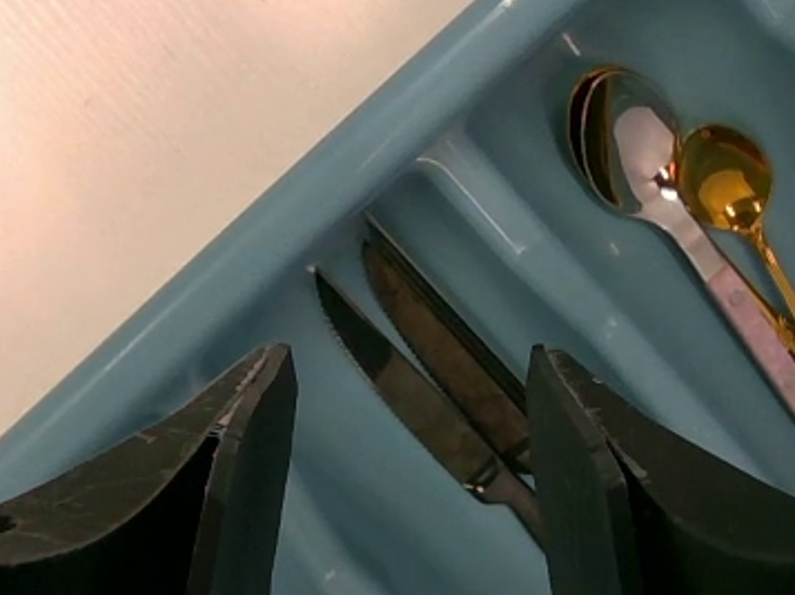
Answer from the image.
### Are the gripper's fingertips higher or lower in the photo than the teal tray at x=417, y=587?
The gripper's fingertips are higher in the photo.

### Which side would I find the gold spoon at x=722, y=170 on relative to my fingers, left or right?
The gold spoon at x=722, y=170? right.

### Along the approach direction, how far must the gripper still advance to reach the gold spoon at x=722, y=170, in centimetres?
Looks like 15.8 cm.

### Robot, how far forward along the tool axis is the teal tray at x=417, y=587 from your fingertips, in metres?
0.037 m.

